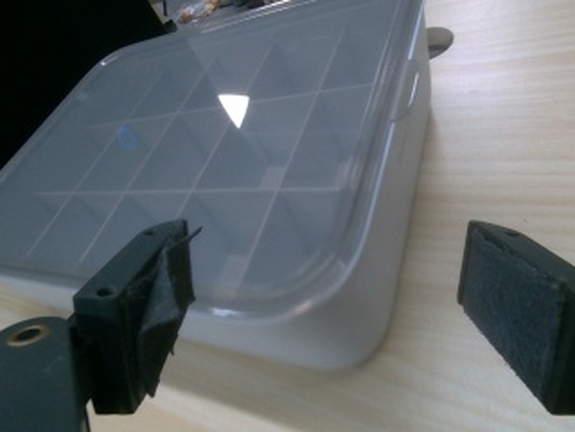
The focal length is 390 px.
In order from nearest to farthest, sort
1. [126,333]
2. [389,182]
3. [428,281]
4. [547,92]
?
1. [126,333]
2. [389,182]
3. [428,281]
4. [547,92]

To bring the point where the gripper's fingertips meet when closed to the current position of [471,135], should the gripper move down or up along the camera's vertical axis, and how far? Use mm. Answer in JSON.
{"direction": "up", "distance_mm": 59}

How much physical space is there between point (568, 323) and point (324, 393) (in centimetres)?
15.7

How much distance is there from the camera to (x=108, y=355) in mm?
68

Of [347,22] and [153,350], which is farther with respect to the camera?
[347,22]

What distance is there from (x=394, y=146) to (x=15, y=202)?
288mm

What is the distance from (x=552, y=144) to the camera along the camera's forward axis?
229mm

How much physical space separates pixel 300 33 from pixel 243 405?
0.842 ft

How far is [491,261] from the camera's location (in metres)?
0.086

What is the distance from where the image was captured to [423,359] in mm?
191

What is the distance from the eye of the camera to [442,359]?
188 millimetres

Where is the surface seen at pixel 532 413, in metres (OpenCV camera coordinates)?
(0.103, 0.083, 0.162)

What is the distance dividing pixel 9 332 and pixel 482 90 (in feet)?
0.982

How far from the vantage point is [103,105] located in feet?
1.180

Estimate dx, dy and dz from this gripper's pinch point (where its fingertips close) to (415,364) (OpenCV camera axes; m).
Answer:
(0.053, 0.066, 0.078)

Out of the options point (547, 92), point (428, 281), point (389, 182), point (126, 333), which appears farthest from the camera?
point (547, 92)

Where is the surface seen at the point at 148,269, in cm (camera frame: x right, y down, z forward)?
(-2.7, 1.0, 7.7)

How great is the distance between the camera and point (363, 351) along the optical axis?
192 mm

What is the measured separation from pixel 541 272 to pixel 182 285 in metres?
0.075

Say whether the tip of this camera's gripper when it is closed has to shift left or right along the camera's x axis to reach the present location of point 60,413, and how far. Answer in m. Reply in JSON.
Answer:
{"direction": "left", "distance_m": 0.038}

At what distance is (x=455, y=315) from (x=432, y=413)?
1.88 inches

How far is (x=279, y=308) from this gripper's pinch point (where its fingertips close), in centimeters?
4.4

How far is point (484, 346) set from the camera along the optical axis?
0.601 ft

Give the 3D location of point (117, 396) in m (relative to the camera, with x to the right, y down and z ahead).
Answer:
(-0.030, 0.032, 0.070)

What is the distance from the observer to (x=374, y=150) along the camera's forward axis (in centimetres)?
16.7

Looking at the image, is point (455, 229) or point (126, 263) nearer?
point (126, 263)

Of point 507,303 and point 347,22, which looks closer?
point 507,303
